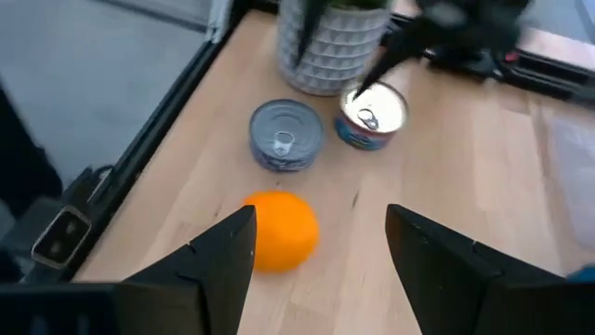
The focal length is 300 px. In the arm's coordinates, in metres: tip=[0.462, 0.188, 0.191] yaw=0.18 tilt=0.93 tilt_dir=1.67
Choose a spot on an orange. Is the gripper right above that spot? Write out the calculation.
Orange: pixel (281, 229)
Spot straight below the gripper: (283, 302)
Gap right in the picture ~ -0.008 m
Gap up in the picture ~ 0.049 m
Picture right, in the arm's axes = (cos(yaw), sin(yaw)) = (cos(0.18), sin(0.18)) = (0.984, 0.179)
Picture up, in the arm's axes = (-sin(yaw), cos(yaw)) = (-0.179, 0.984)
Move = gap right * picture right + gap up * picture up = -0.008 * (0.984, 0.179) + 0.049 * (-0.179, 0.984) = (-0.017, 0.047) m
Goal = tip + move = (0.462, 0.188) + (-0.017, 0.047) = (0.445, 0.235) m
Distance to move = sqrt((-0.017)**2 + 0.047**2) = 0.050 m
Lined up (within 0.02 m)? 0.050 >= 0.02, so no
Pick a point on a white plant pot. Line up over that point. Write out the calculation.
White plant pot: pixel (335, 50)
Spot straight below the gripper: (283, 302)
Gap right in the picture ~ 0.044 m
Gap up in the picture ~ 0.255 m
Picture right, in the arm's axes = (cos(yaw), sin(yaw)) = (cos(0.18), sin(0.18)) = (0.984, 0.179)
Picture up, in the arm's axes = (-sin(yaw), cos(yaw)) = (-0.179, 0.984)
Move = gap right * picture right + gap up * picture up = 0.044 * (0.984, 0.179) + 0.255 * (-0.179, 0.984) = (-0.002, 0.259) m
Goal = tip + move = (0.462, 0.188) + (-0.002, 0.259) = (0.460, 0.447) m
Distance to move = sqrt((-0.002)**2 + 0.259**2) = 0.259 m
Lined up before the move (within 0.02 m)? 0.259 >= 0.02, so no
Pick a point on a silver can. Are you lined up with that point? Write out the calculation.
Silver can: pixel (285, 135)
Spot straight below the gripper: (283, 302)
Gap right in the picture ~ -0.005 m
Gap up in the picture ~ 0.168 m
Picture right, in the arm's axes = (cos(yaw), sin(yaw)) = (cos(0.18), sin(0.18)) = (0.984, 0.179)
Picture up, in the arm's axes = (-sin(yaw), cos(yaw)) = (-0.179, 0.984)
Move = gap right * picture right + gap up * picture up = -0.005 * (0.984, 0.179) + 0.168 * (-0.179, 0.984) = (-0.035, 0.164) m
Goal = tip + move = (0.462, 0.188) + (-0.035, 0.164) = (0.427, 0.352) m
Distance to move = sqrt((-0.035)**2 + 0.164**2) = 0.168 m
Lined up (within 0.02 m)? 0.168 >= 0.02, so no
